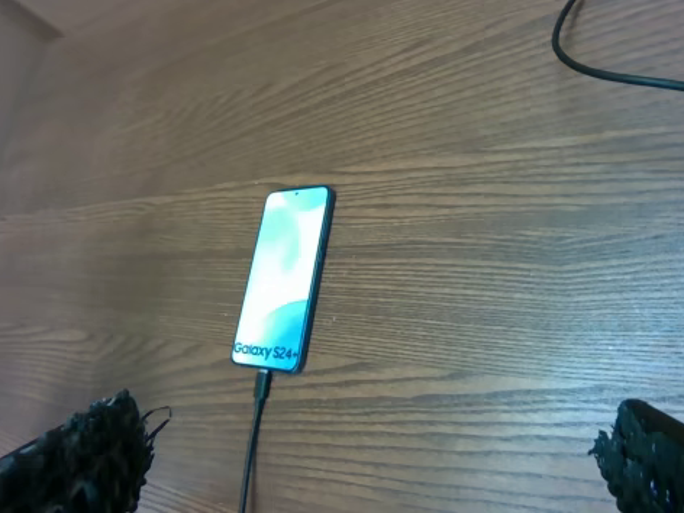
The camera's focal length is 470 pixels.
Query: In the real world, how long is the phone at 283,283? I need it in cm. A rough figure will do.
Result: About 16 centimeters.
Query: In this picture, how far from the camera is the phone at 283,283? I need it in cm. A rough figure will do.
Result: About 40 centimeters.
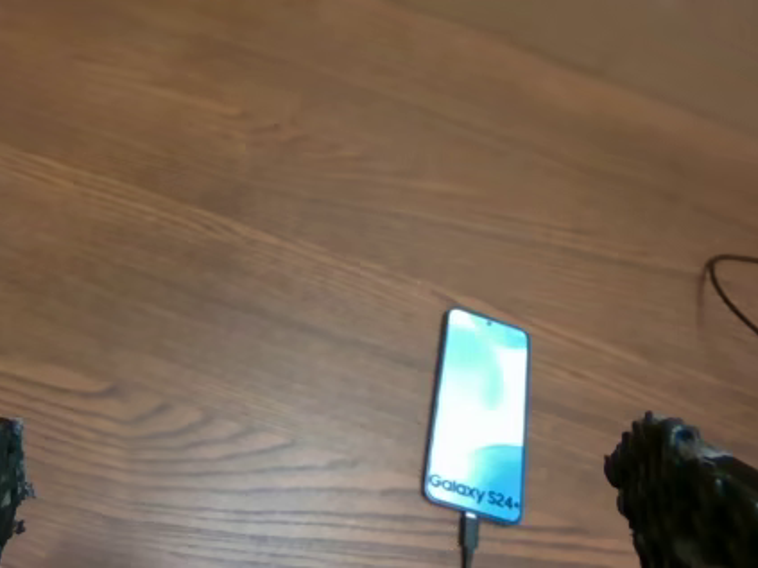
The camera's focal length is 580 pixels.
Query: In this picture, how far from the camera is the phone? I need it in cm. A rough figure will do.
Result: About 44 centimeters.
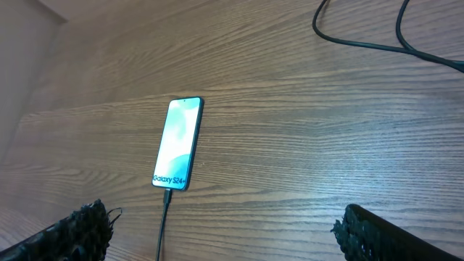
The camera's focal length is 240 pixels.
Query: In this picture, how far from the camera is the phone? I need it in cm. A rough figure will do.
Result: About 40 centimeters.
